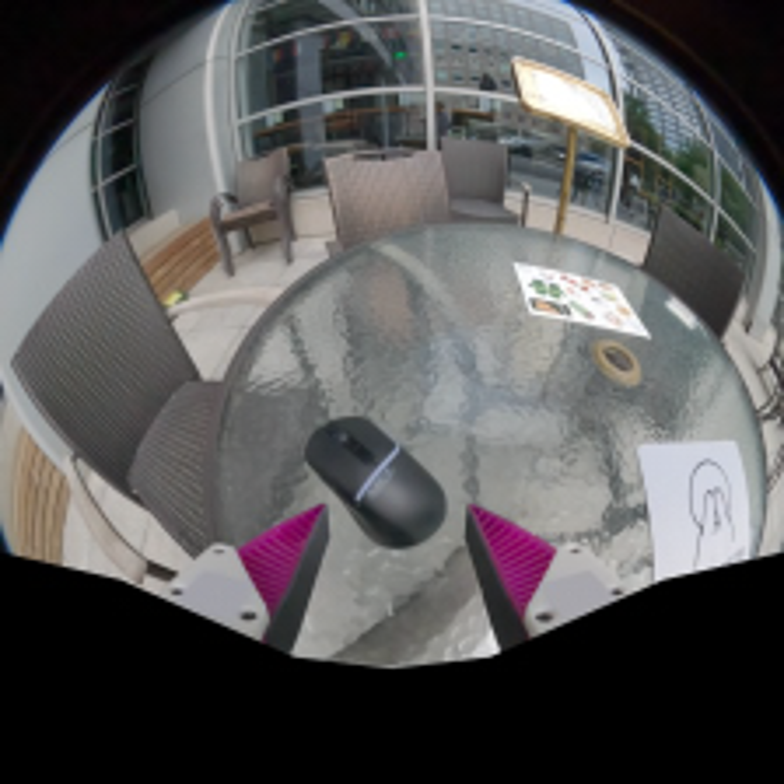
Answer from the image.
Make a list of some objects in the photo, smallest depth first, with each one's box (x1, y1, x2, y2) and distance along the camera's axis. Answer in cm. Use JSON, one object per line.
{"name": "black computer mouse", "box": [304, 416, 448, 550], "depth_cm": 18.4}
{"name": "tan tape roll", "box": [592, 340, 640, 388], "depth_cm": 29.8}
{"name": "sticker sheet", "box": [514, 262, 651, 340], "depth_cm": 39.5}
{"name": "brown wicker chair", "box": [326, 150, 452, 256], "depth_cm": 101.4}
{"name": "brown wicker chair", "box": [441, 136, 532, 224], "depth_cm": 177.1}
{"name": "brown wicker chair", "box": [210, 147, 294, 276], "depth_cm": 201.8}
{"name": "wooden bench", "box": [140, 217, 220, 301], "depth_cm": 204.7}

